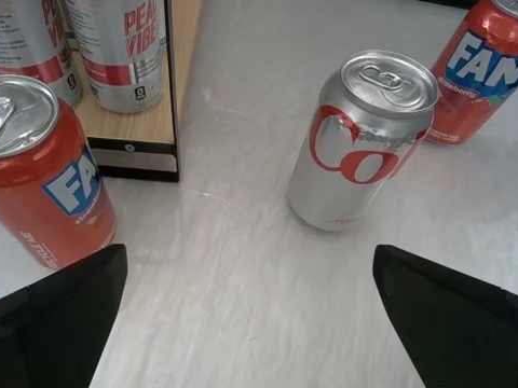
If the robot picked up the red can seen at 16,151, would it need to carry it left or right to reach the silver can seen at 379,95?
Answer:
Right
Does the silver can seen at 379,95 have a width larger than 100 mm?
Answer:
No
